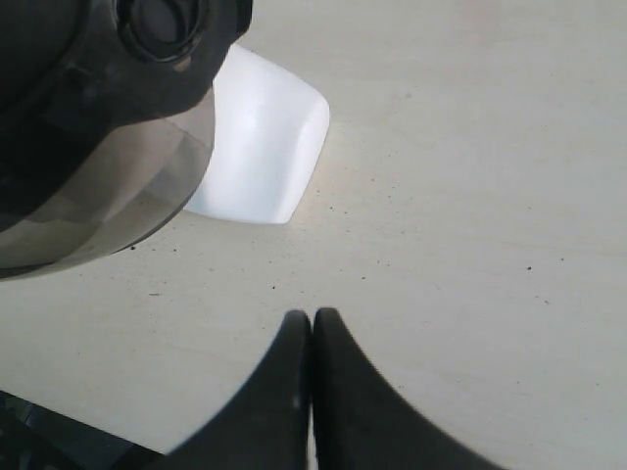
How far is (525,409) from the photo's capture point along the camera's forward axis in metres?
0.355

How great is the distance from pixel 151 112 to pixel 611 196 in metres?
0.355

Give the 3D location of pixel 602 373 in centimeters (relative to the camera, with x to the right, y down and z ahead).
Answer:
(20.8, 11.3, 34.9)

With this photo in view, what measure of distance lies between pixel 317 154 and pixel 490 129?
148 millimetres

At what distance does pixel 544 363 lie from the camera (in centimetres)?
36.0

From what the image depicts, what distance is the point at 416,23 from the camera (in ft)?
1.479

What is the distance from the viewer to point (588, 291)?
36.4cm

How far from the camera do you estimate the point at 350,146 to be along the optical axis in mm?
438

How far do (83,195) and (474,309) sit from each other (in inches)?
11.96

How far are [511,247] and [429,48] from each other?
19.3cm

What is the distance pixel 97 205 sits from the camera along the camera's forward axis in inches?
7.23

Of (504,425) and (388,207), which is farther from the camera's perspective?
(388,207)

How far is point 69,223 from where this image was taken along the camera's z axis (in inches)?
7.22

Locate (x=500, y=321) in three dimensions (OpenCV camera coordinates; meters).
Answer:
(0.144, 0.082, 0.373)

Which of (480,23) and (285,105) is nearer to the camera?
(285,105)

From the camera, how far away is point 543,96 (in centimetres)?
40.6

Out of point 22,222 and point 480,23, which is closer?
point 22,222

